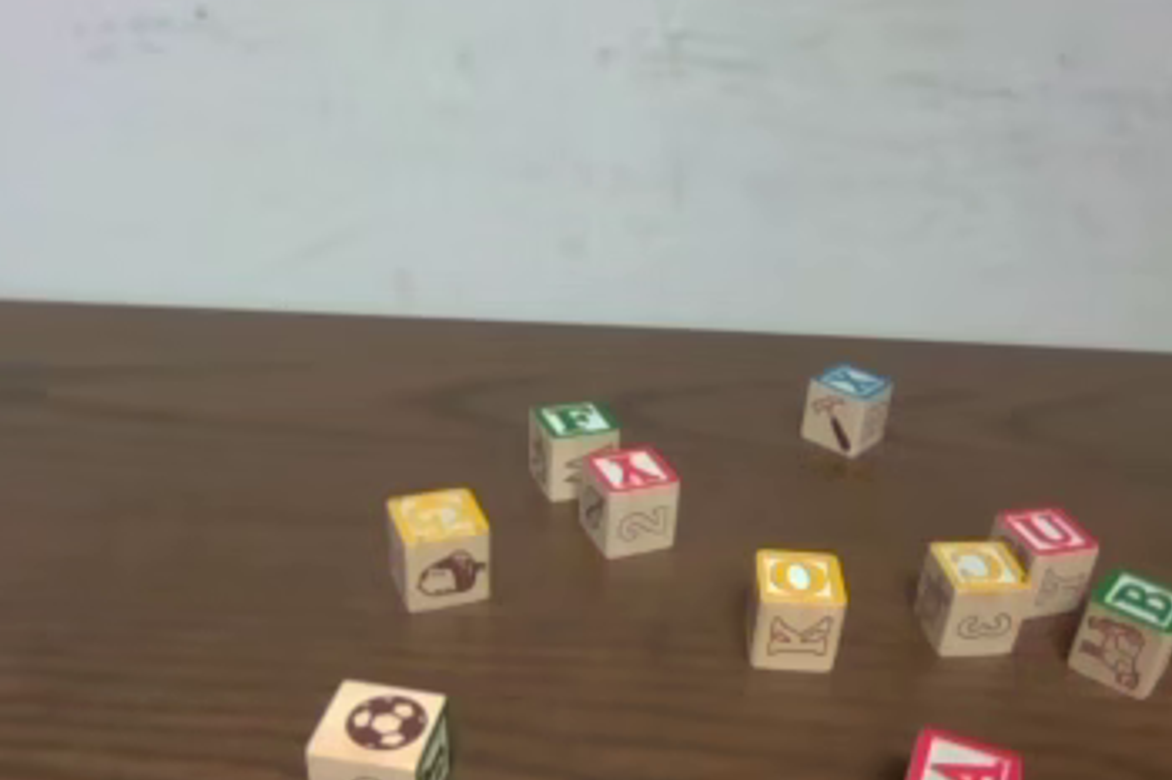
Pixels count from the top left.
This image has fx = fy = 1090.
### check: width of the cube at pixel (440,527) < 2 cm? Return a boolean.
false

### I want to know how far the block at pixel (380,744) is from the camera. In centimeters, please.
28.8 cm

